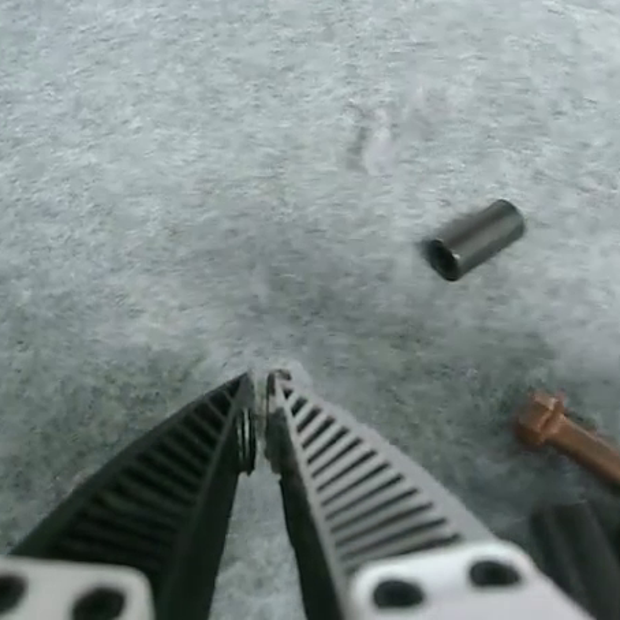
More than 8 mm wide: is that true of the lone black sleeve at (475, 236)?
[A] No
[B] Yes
[B]
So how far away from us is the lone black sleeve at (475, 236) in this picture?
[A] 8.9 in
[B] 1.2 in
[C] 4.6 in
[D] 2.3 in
[A]
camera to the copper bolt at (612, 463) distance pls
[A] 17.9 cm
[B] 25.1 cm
[A]
